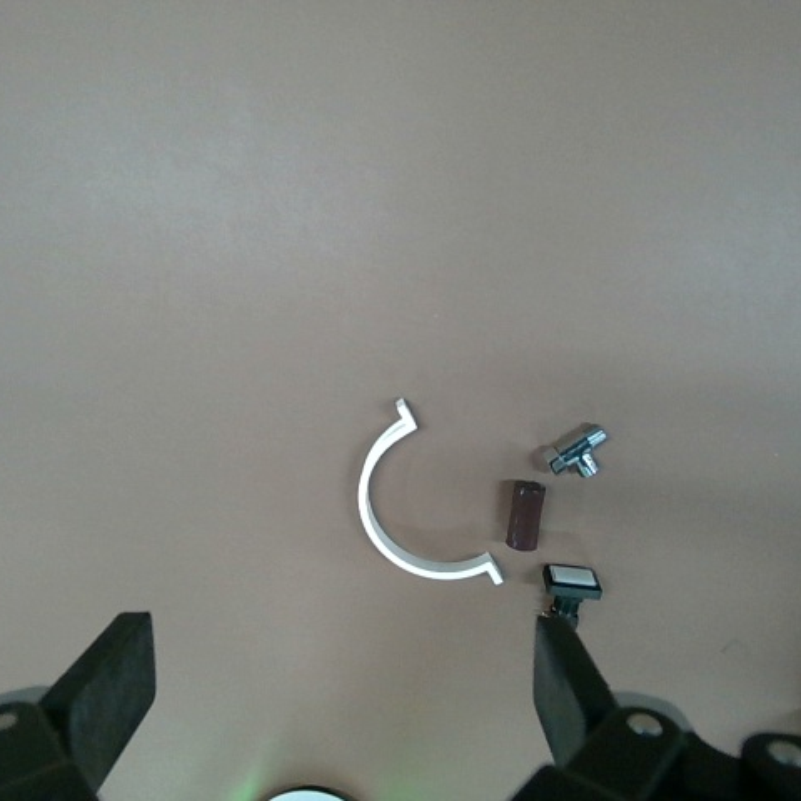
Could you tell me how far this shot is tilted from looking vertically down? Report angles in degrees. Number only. 11
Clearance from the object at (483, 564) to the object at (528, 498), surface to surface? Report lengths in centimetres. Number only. 2.0
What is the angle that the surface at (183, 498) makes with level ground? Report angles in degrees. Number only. 0
